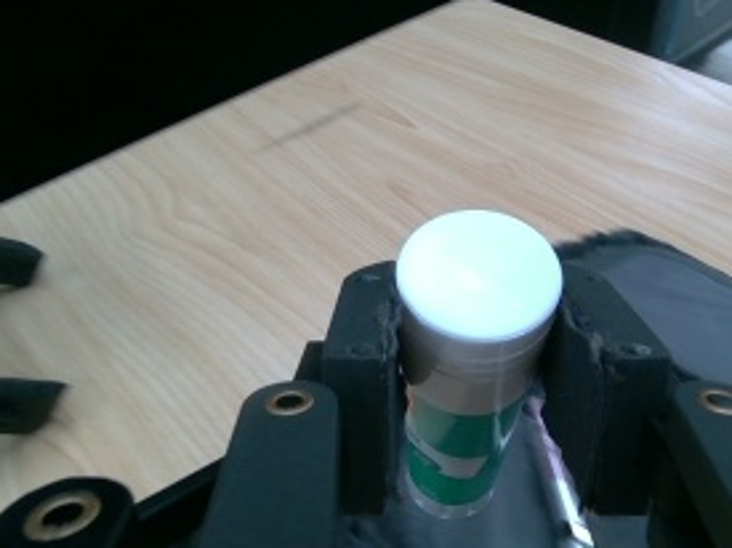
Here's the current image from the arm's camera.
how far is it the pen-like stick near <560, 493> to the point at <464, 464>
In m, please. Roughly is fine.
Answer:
0.11 m
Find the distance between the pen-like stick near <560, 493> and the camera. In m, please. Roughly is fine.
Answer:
0.20 m
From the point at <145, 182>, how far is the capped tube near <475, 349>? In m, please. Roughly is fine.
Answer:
0.34 m
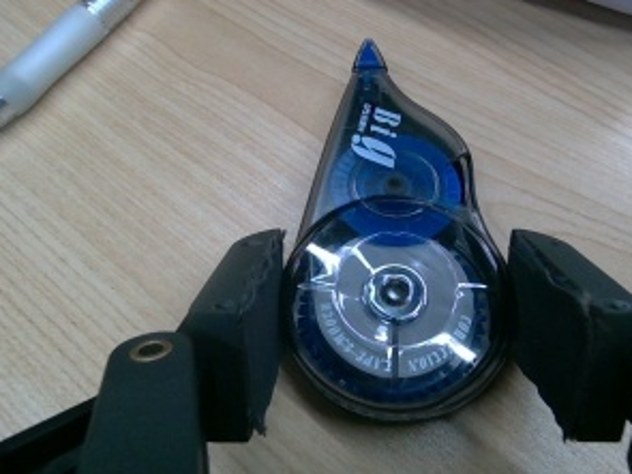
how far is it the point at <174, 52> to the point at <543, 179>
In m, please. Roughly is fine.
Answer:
0.12 m
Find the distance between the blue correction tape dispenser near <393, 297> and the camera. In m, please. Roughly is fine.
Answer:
0.08 m
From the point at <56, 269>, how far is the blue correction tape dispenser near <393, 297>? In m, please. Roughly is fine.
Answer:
0.09 m
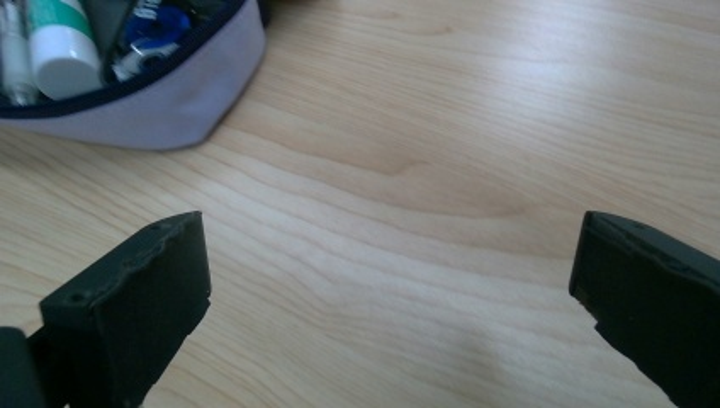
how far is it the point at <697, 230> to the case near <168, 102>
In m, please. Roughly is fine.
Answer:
0.22 m
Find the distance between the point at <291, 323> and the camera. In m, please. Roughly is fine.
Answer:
0.13 m
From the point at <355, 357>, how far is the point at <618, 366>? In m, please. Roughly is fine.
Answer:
0.09 m
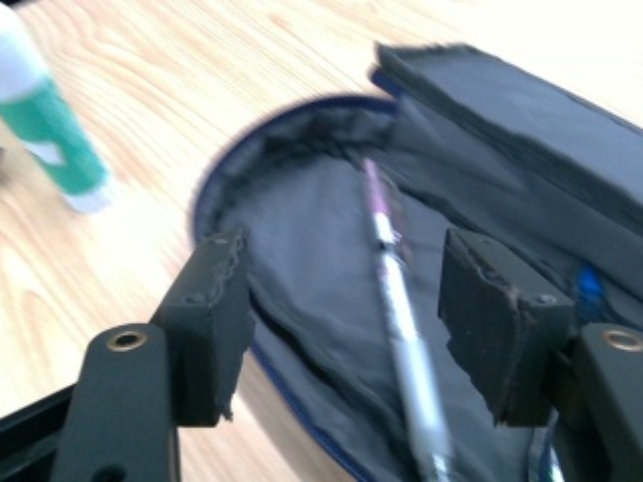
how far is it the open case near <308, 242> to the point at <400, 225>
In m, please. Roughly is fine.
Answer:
0.04 m
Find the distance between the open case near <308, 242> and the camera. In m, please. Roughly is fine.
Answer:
0.19 m
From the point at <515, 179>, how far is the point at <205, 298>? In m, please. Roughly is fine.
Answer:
0.15 m
